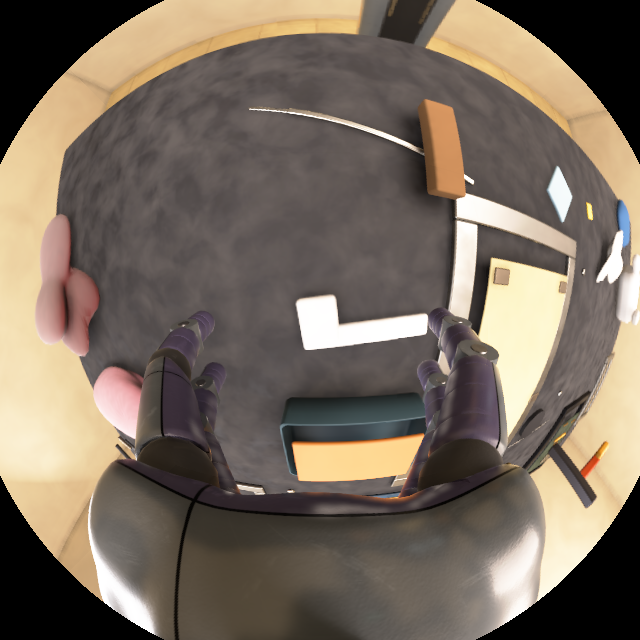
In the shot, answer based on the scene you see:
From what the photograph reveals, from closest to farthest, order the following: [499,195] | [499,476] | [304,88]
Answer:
[499,476]
[304,88]
[499,195]

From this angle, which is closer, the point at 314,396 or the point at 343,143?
the point at 343,143

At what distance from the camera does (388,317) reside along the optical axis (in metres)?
0.224

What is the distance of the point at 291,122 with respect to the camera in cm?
15.4

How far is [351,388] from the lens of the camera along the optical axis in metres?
0.255

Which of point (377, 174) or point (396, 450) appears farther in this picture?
point (396, 450)

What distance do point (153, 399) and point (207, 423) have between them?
0.058m

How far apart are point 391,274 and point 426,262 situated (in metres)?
0.042

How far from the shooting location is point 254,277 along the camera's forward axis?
8.30 inches

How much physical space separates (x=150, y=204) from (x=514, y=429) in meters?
0.768

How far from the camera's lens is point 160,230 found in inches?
7.48

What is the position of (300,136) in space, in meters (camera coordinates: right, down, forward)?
(-0.020, -0.185, 0.160)

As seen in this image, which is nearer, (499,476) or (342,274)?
(499,476)

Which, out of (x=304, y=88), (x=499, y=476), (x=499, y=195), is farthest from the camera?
(x=499, y=195)

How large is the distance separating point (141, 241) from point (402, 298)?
32.5 cm

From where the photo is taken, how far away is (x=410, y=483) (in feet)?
0.217

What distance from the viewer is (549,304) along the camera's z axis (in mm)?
194

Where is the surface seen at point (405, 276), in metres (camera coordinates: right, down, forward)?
(0.089, -0.045, 0.208)

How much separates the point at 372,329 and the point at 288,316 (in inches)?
3.52

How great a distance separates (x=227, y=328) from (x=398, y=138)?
28.1cm

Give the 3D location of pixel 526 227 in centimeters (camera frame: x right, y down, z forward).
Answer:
(27.1, -12.1, 16.9)

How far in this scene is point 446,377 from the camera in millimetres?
130

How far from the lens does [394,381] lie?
0.826 ft
